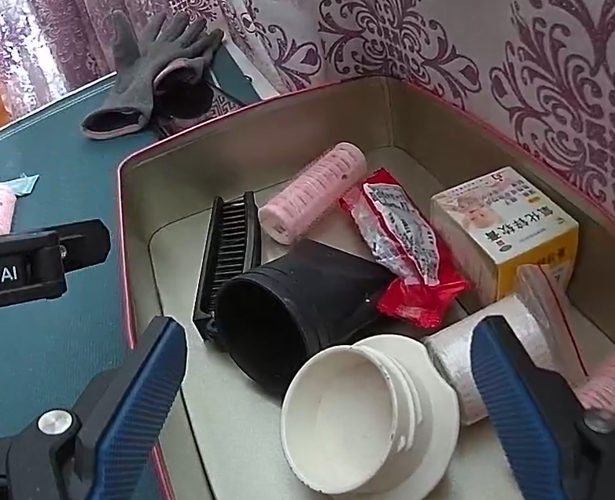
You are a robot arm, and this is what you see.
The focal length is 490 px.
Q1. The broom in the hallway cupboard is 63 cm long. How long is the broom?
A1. 63 cm

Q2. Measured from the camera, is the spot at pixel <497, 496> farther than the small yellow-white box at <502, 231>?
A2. No.

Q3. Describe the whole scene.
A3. A beige tray with a red rim holds assorted small items, including black and white plastic fittings, a pink roller, a red packet and a small box. Dark gloves lie on the teal surface beside it, near patterned purple and white fabric. Parts of a gripper show at the edges of the view.

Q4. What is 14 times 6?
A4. 84

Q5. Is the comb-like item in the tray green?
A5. No, it's black.

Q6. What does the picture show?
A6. A gripper is held over an open tray of small household items on a teal surface.

